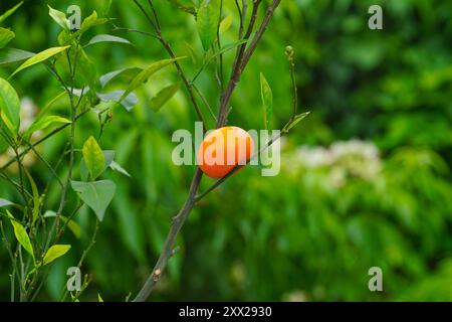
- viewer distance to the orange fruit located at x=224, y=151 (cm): 100.8
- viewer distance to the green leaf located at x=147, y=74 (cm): 102.1
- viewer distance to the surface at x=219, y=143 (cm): 100.7
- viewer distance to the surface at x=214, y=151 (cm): 101.2
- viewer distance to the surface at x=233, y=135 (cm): 100.8
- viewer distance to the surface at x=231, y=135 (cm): 100.6
